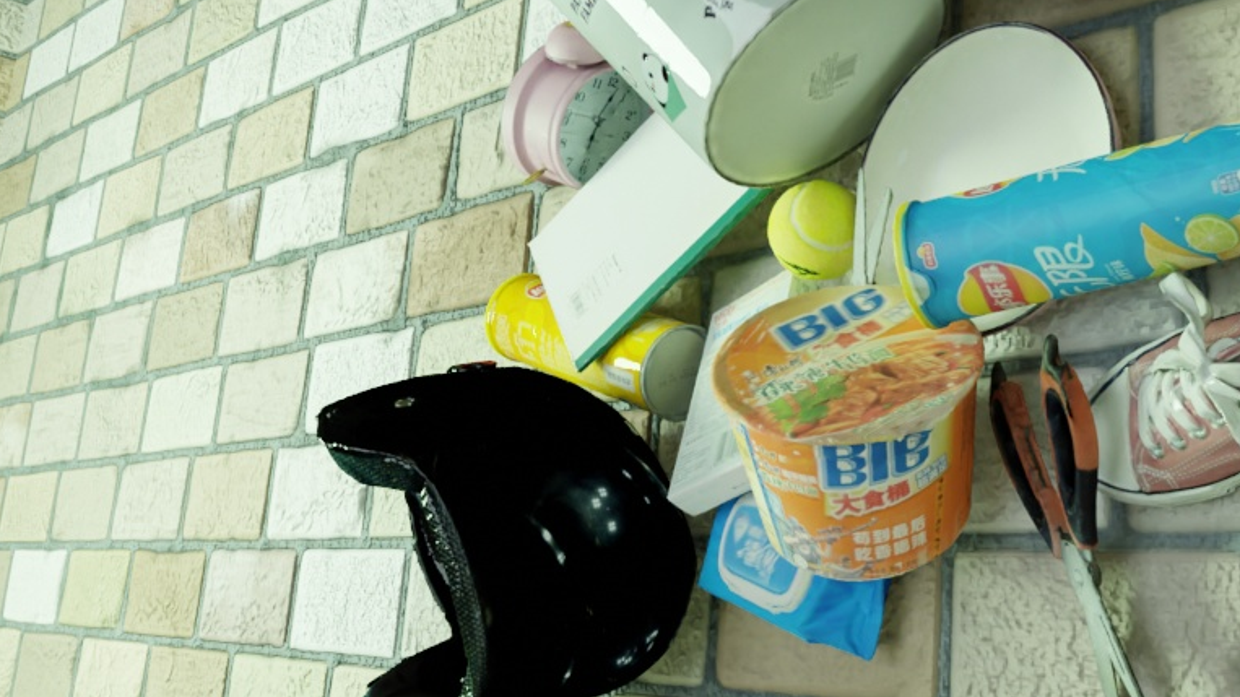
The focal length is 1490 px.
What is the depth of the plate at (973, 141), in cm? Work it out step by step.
Edges: (848, 278), (1114, 113)
True size across the line of sight ≈ 18.6 cm
Apparent size = √((1114 - 848)² + (278 - 113)²) = 313 px
Distance = focal length × true size / apparent size = 1490 × 18.6 / 313 = 88.5 cm
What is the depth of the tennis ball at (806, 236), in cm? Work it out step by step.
Edges: (813, 179), (813, 280)
True size across the line of sight ≈ 6.6 cm
Apparent size = 280 - 179 = 101 px
Distance = focal length × true size / apparent size = 1490 × 6.6 / 101 = 97.4 cm
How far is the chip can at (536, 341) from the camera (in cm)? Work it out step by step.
Edges: (485, 310), (696, 377)
True size across the line of sight ≈ 16.4 cm
Apparent size = √((696 - 485)² + (377 - 310)²) = 221 px
Distance = focal length × true size / apparent size = 1490 × 16.4 / 221 = 110.6 cm
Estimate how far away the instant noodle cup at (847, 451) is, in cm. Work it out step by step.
Edges: (853, 285), (853, 581)
True size across the line of sight ≈ 16.6 cm
Apparent size = 581 - 285 = 296 px
Distance = focal length × true size / apparent size = 1490 × 16.6 / 296 = 83.6 cm
